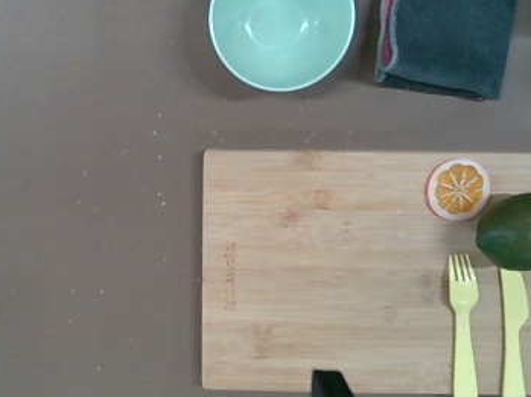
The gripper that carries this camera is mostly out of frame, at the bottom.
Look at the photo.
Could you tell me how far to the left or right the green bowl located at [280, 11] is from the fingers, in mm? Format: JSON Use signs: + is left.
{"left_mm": -102}
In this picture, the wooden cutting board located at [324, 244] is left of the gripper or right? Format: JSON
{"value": "right"}
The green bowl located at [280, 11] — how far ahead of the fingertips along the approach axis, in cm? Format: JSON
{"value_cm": 37.8}
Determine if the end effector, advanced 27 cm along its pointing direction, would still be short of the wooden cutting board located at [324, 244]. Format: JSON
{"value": true}
